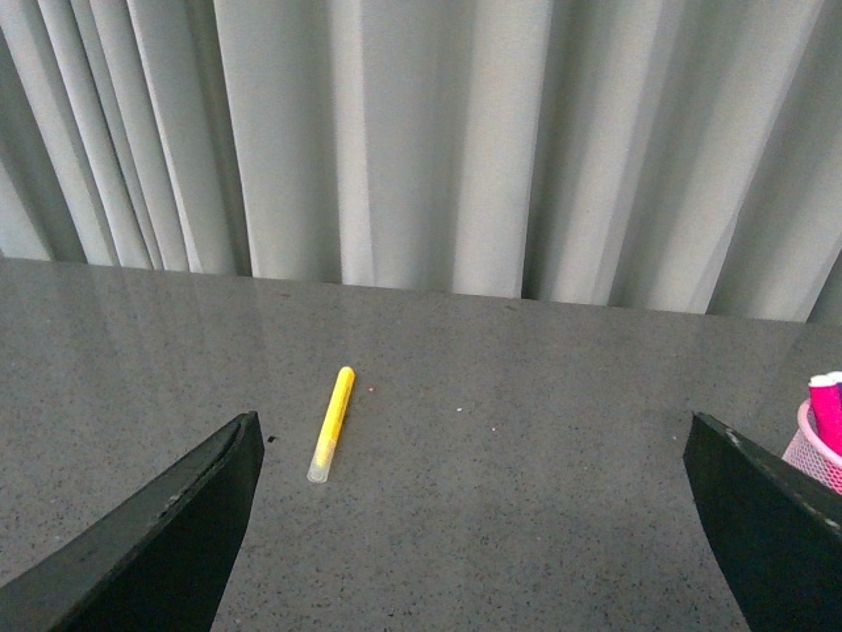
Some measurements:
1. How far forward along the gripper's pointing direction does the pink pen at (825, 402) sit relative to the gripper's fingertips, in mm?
about 193mm
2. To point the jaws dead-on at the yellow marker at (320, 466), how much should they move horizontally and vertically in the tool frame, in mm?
left 87mm, down 232mm
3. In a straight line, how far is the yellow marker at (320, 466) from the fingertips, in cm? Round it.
about 33cm
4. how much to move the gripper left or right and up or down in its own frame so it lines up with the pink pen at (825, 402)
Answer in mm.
right 258mm, down 147mm
